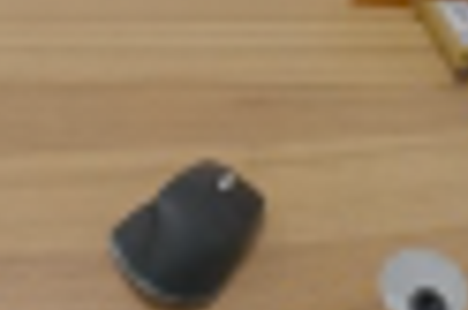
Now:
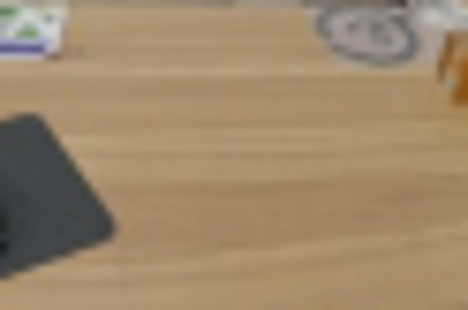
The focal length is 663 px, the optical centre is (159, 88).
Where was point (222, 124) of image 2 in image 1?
[54, 20]
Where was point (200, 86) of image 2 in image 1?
out of view
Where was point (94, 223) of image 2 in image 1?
out of view
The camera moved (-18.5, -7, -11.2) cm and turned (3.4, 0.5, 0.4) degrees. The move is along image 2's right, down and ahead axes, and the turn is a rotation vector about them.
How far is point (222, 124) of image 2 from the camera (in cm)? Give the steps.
Same point in image 1: (54, 20)
Lens distortion: small
With the camera's turn undone = (54, 20) rotated by (-3.4, -0.5, -0.4) degrees = (48, 60)
Parallax in x = 48 − 222 = -174 px
Pixels from centre = 48 − 159 = -111 px
Depth = (focal length × move right − pixels from centre × move ahead) ÷ parallax = (663 × (-18.5) − (-111) × (-11.2)) ÷ (-174) = (-12265.5 − 1243.2) ÷ (-174) = -13508.7 ÷ (-174) = 77.6 cm
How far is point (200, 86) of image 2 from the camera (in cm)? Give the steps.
Same point in image 1: out of view, so can't triangulate
Depth by eye ≈ 82.3 cm
